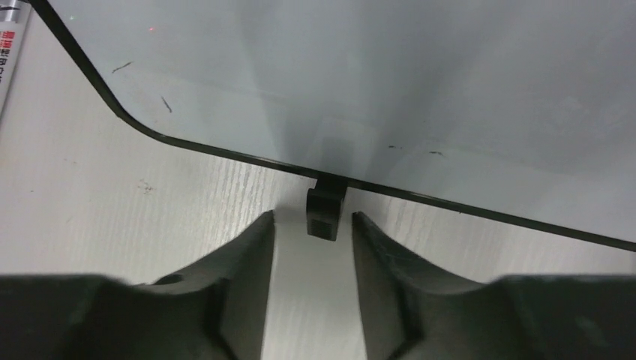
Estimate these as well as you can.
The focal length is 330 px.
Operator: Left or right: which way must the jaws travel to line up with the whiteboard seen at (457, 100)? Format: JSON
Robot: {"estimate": "right"}
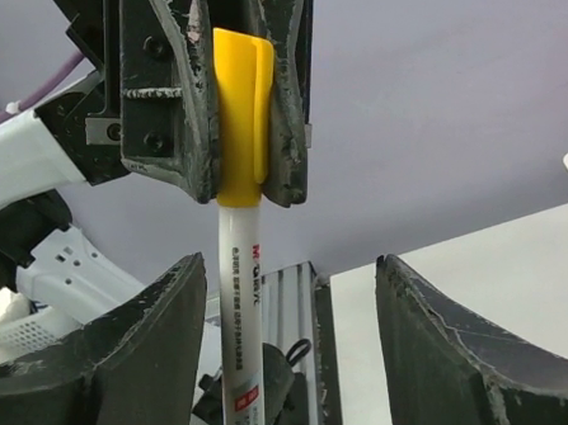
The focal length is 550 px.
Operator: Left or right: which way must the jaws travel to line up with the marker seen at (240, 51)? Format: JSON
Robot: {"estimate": "left"}
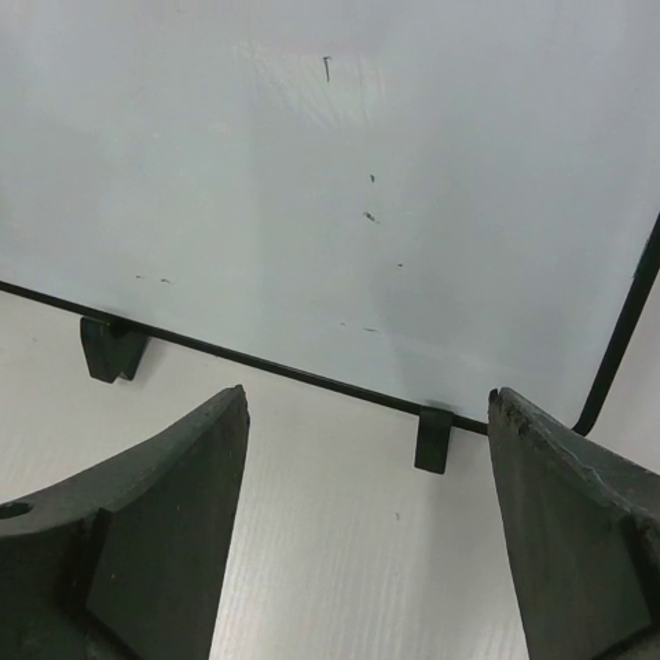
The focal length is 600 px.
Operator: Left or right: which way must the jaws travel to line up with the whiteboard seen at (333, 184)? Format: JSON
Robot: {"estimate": "left"}
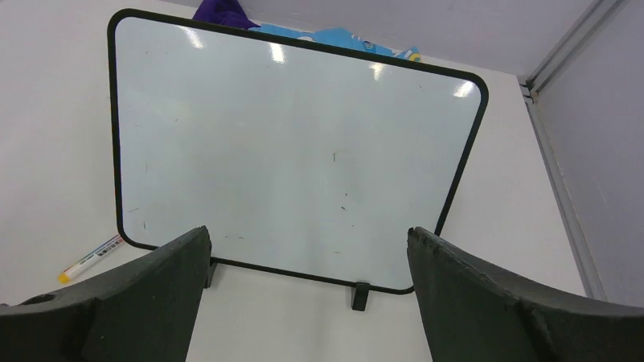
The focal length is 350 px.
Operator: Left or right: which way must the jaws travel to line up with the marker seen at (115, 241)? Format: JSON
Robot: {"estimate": "left"}
